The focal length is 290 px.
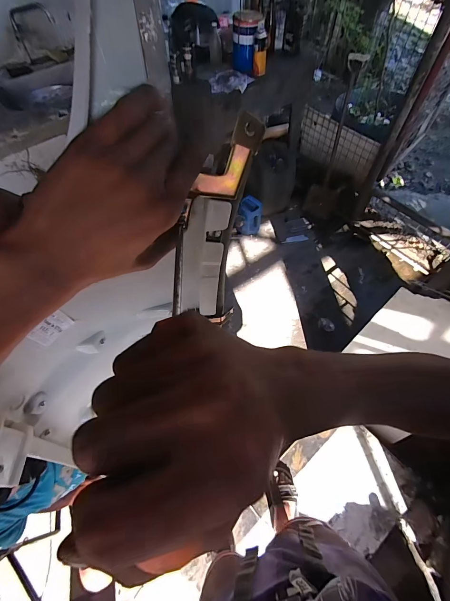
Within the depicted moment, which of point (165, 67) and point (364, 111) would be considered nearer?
point (165, 67)

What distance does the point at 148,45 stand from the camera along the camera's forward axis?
1.218 meters

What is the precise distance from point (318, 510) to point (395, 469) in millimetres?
380

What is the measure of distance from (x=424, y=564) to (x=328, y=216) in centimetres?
180.4

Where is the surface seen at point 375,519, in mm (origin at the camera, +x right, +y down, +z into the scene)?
(613, 895, 1179)

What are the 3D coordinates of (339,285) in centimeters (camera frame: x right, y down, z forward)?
(70.3, -9.2, 177.3)

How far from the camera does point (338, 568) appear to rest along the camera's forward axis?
1.528 feet

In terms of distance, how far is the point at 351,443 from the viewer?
129.7cm

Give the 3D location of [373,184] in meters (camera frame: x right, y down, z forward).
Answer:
(0.904, -0.709, 1.759)

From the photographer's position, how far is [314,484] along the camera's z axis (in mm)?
1263

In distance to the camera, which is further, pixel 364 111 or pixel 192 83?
pixel 364 111

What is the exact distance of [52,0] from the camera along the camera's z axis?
4.322 feet

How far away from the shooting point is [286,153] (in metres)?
1.776

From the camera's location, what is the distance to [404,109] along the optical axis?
1377mm

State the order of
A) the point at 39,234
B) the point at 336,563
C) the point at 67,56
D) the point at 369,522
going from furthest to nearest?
the point at 67,56 → the point at 369,522 → the point at 336,563 → the point at 39,234

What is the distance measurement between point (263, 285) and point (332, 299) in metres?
0.455

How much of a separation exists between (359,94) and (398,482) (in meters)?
2.167

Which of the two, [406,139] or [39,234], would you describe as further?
[406,139]

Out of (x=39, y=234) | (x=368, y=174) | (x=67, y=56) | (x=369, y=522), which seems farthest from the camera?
(x=368, y=174)

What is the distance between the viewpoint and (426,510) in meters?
1.170

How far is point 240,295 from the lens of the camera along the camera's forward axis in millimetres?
1732

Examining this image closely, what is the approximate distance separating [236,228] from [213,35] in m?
0.959

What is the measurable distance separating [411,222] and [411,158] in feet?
2.582
